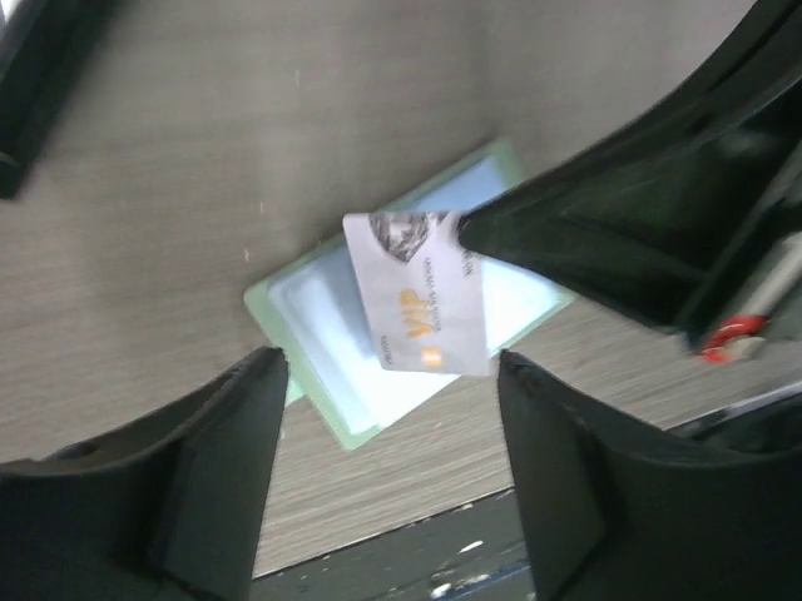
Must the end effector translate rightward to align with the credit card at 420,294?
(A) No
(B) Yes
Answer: B
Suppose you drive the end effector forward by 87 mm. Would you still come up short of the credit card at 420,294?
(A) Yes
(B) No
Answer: B
